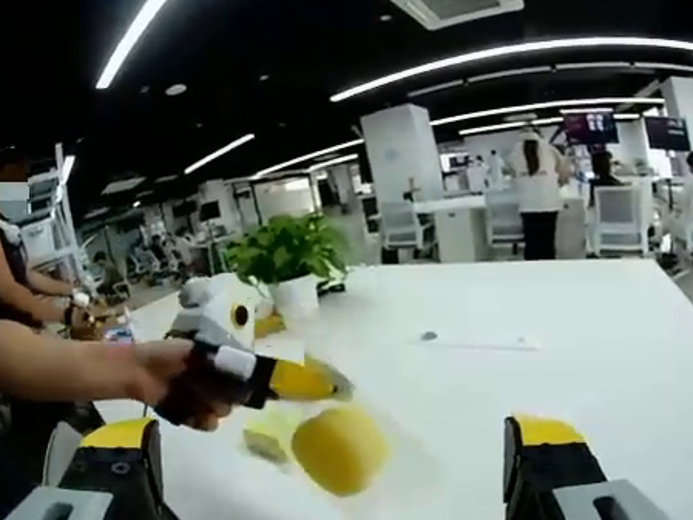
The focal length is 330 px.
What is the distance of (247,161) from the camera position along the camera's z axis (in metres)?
5.647

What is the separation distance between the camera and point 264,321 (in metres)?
0.885

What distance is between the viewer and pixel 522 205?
8.030 feet

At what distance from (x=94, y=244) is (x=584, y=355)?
6.864 meters

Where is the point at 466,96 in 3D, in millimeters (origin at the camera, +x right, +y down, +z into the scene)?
(2373, -3228, 5532)

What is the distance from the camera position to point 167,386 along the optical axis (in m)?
0.262

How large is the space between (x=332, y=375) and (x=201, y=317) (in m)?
0.139

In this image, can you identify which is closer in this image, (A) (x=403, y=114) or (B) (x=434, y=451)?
(B) (x=434, y=451)

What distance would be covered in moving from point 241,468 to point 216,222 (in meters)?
5.614

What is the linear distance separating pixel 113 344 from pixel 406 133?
5.819 meters

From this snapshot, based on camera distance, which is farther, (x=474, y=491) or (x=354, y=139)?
(x=354, y=139)

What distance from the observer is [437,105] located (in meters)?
5.827

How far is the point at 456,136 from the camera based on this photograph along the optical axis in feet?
19.408

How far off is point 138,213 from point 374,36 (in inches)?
203.40

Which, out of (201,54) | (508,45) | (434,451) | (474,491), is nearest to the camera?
(474,491)

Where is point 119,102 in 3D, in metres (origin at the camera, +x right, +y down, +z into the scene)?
(-2.462, -1.801, 2.657)

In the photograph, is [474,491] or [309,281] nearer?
[474,491]

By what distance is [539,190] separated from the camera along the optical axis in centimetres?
229.8

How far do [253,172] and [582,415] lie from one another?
5996 mm

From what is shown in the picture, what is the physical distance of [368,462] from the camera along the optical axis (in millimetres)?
196

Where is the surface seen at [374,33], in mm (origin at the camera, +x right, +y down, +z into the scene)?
(318, -2390, 2823)

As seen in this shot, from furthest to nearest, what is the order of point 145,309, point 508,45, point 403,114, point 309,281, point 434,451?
point 403,114 > point 508,45 > point 145,309 > point 309,281 > point 434,451

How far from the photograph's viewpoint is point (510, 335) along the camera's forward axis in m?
0.612
